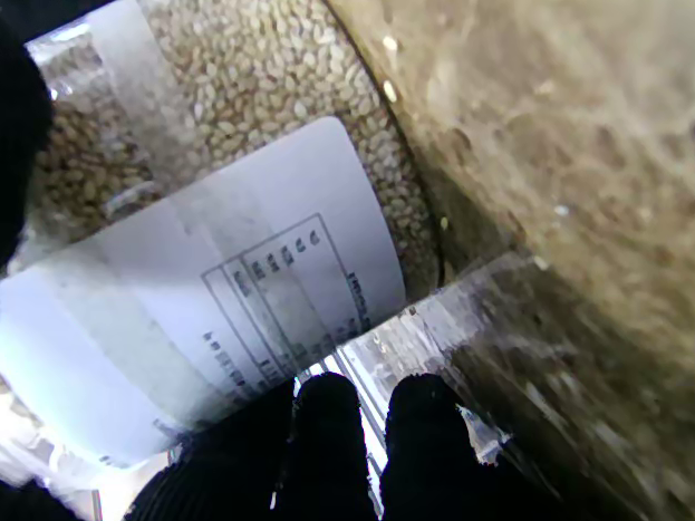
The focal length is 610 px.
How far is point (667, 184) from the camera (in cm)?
4.7
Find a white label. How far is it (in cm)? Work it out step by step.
Location: (181, 309)
Edge pixels: (20, 396), (380, 214)
Apparent size = √((380 − 20)² + (396 − 214)²) = 403 px
Real size ≈ 6.1 cm
Distance = focal length × real size / apparent size = 610 × 6.1 / 403 = 9.2 cm
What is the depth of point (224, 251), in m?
0.089
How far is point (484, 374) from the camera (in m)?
0.129
